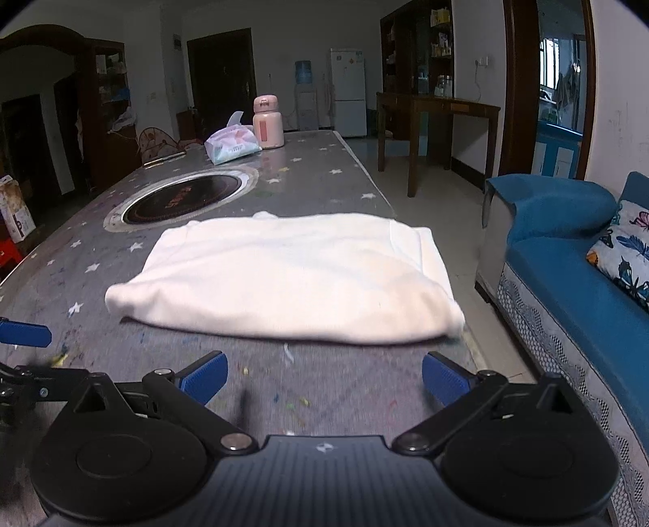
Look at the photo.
What depth does the camera see the cream garment at (284, 276) at? Use m. Format: JSON
Answer: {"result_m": 0.23}
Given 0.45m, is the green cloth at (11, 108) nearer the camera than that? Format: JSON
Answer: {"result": null}
